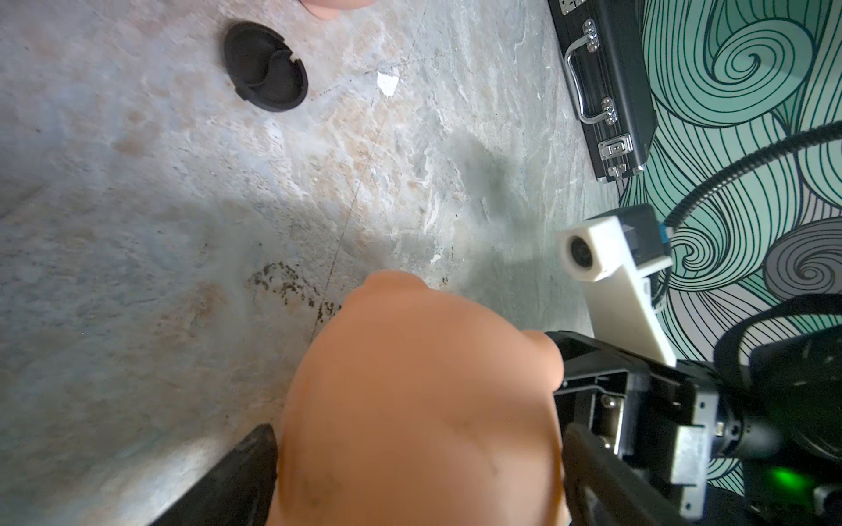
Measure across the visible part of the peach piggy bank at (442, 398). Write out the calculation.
True size ≈ 7.9 cm
Opposite edges: (287, 398), (552, 398)
Size in pixels = 552 - 287 = 265 px
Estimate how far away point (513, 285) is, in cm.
27.9
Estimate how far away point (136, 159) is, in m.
0.109
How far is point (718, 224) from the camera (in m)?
0.528
